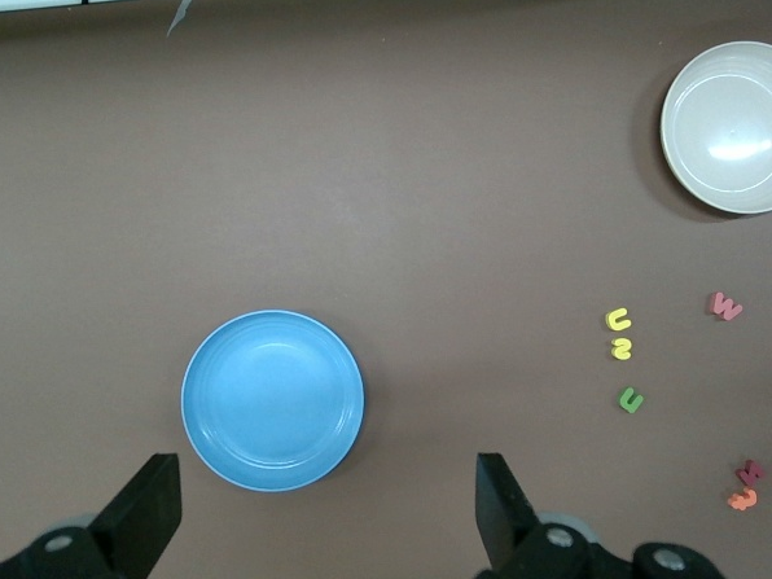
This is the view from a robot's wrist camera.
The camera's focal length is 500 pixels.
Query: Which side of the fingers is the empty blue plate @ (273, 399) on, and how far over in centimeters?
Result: left 8.9 centimetres
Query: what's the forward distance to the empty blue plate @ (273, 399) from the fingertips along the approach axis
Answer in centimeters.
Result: 39.0 centimetres
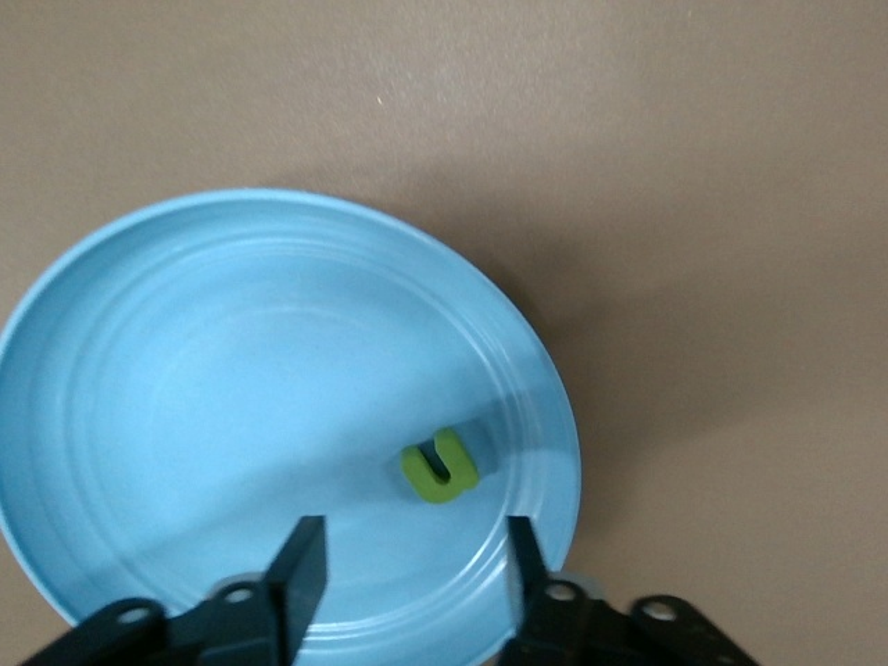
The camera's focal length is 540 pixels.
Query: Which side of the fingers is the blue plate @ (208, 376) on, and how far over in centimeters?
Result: left 7.5 centimetres
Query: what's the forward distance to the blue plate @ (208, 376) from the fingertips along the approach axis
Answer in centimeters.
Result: 3.0 centimetres
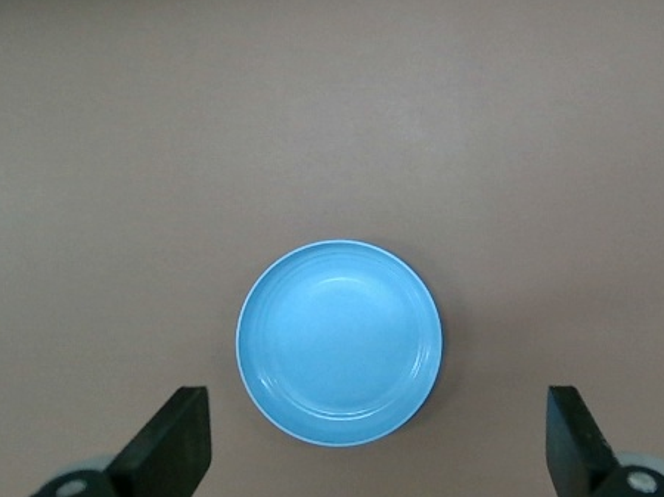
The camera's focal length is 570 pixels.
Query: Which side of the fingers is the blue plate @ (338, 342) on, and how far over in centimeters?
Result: left 6.7 centimetres
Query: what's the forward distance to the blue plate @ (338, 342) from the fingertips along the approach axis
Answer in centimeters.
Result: 39.2 centimetres
